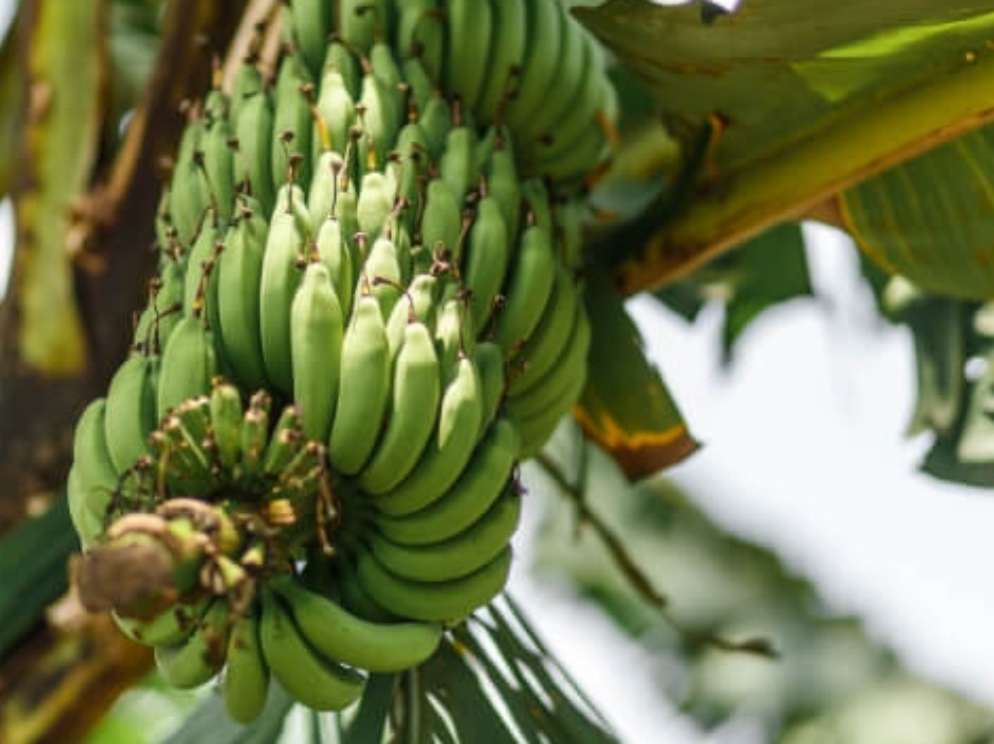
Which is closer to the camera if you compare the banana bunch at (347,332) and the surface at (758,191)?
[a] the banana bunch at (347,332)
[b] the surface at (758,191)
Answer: a
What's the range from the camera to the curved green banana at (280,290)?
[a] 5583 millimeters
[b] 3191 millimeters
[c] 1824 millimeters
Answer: c
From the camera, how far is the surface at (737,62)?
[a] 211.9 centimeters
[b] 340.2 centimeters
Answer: a
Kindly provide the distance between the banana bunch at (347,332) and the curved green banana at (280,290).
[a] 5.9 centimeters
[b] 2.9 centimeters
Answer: a
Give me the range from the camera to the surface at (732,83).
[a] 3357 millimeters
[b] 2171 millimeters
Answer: b
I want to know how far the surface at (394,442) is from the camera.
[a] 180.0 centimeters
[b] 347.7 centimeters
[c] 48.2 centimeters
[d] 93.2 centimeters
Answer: a
